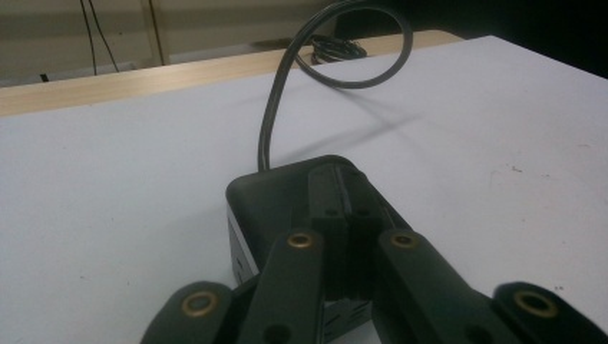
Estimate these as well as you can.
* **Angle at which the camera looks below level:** 42°
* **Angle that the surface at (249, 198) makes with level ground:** 6°
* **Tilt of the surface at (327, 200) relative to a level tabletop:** 20°
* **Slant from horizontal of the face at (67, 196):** 0°
